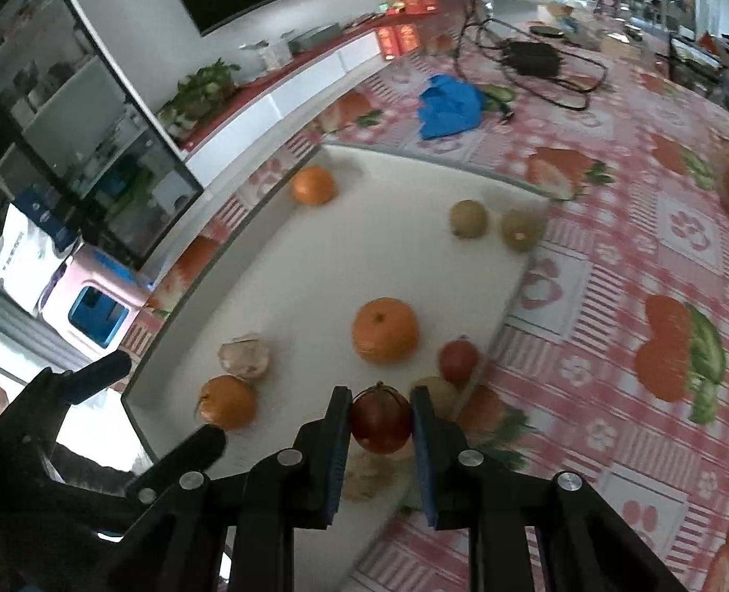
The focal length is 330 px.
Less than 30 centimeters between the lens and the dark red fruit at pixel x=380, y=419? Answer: Yep
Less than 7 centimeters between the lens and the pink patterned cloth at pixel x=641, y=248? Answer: Nope
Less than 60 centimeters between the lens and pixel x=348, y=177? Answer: Yep
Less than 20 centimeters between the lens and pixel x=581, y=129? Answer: Nope
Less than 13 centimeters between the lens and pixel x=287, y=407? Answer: Nope
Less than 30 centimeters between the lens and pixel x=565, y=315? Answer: Yep
